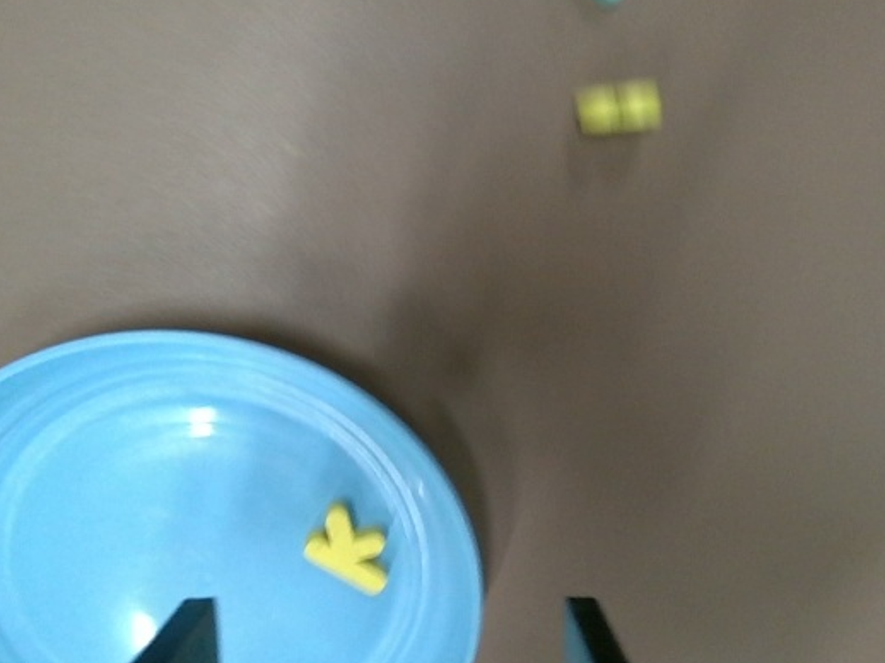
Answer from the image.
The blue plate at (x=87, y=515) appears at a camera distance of 22.8 cm.
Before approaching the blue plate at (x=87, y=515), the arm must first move 11.0 cm left and 0.6 cm up.
